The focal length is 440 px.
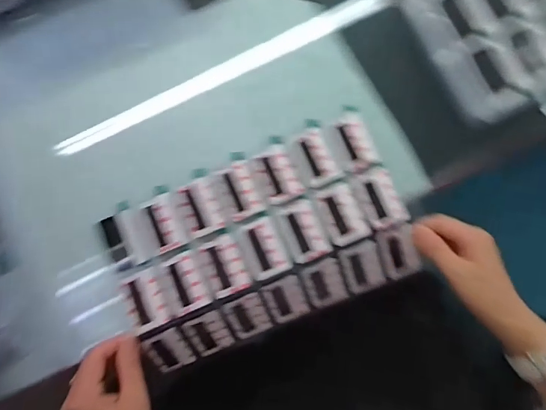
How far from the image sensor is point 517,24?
1.365 ft

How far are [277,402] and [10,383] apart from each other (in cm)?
35.3

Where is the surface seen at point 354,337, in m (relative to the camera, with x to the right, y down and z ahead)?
(0.121, 0.196, 0.643)

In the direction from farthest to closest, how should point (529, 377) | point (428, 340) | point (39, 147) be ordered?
point (428, 340) → point (39, 147) → point (529, 377)

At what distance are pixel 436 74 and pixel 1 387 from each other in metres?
0.518

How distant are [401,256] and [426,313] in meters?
0.231

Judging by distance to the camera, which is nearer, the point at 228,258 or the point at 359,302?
the point at 228,258

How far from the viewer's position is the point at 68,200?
57.2 centimetres

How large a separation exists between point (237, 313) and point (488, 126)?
305 mm

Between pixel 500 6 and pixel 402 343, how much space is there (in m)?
0.444

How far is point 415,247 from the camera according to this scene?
0.431 meters

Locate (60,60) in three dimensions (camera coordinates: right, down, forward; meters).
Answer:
(-0.258, -0.175, 0.528)

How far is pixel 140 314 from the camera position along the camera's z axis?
0.407 m

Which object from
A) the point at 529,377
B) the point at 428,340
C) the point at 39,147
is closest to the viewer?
the point at 529,377

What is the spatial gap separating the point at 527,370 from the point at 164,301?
33.2 cm

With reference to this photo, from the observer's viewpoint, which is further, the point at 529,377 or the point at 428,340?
the point at 428,340

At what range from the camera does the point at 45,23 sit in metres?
0.492

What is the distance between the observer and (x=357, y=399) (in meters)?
0.633

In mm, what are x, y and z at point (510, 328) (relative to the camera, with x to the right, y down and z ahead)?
(210, 109, 386)

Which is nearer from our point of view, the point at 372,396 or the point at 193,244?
the point at 193,244

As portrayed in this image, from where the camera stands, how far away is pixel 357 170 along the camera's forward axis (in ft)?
1.389

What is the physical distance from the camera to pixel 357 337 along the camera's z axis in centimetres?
64.3

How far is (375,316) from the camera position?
64.0 cm
